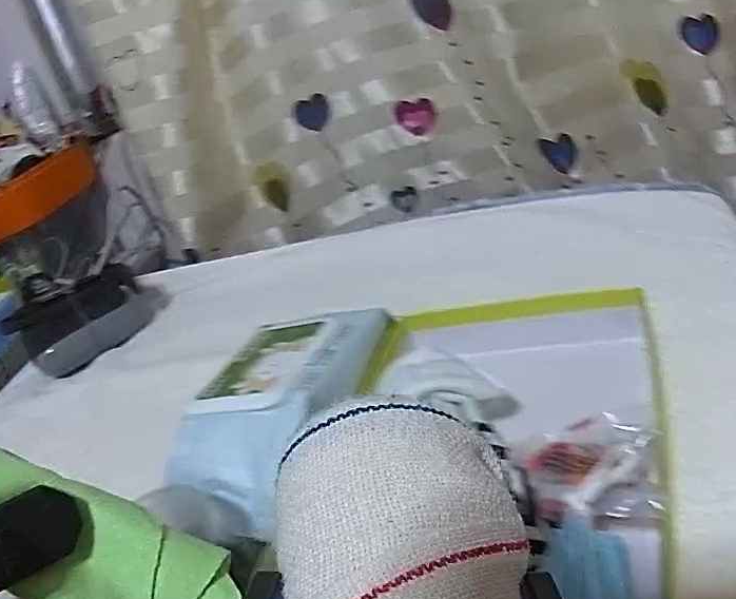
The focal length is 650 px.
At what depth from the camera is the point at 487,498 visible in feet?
0.354

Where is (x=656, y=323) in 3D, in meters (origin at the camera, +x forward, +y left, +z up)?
(0.371, -0.176, -0.009)

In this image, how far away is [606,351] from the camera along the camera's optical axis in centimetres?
36.2

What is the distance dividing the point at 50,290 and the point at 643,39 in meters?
0.707

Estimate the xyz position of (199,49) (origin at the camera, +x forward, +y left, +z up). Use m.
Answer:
(0.756, 0.208, 0.321)

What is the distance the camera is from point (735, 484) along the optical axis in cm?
24.7

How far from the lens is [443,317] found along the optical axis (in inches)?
15.74

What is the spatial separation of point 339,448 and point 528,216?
48.5 centimetres

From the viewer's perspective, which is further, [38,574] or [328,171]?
[328,171]

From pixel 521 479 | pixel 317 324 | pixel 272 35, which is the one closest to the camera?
pixel 521 479

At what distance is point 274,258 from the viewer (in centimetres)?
68.0

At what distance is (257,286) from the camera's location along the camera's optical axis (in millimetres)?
635

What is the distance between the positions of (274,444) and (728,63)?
643mm

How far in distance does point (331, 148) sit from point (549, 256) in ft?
1.276

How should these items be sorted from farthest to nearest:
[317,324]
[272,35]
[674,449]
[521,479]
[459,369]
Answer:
[272,35] → [317,324] → [459,369] → [674,449] → [521,479]

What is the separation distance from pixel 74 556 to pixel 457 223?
1.654 ft

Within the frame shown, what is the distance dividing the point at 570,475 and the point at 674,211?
0.338 m

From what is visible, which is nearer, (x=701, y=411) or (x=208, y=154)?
(x=701, y=411)

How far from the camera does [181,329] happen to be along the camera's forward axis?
611mm

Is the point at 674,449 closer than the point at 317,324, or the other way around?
the point at 674,449

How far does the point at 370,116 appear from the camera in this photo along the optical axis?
778 mm

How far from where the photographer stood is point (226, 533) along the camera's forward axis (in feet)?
0.870

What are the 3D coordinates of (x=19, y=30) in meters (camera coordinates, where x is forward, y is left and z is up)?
(0.914, 0.576, 0.479)
